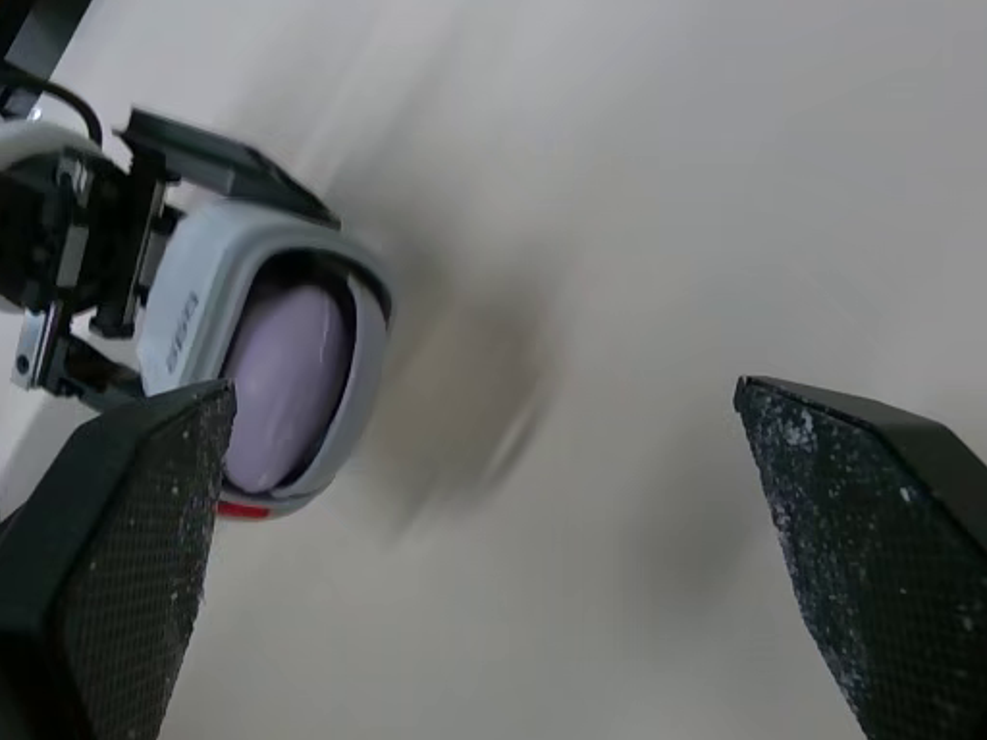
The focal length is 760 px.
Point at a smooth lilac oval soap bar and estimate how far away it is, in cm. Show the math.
Pixel: (290, 355)
Endpoints: (246, 490), (314, 287)
Span in pixels = √((314 − 246)² + (490 − 287)²) = 214 px
True span ≈ 4.7 cm
Depth = focal length × true span ÷ span in pixels = 760 × 4.7 ÷ 214 = 16.7 cm
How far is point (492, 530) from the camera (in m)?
0.173
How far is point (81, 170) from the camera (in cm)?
22.0
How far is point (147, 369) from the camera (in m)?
0.188
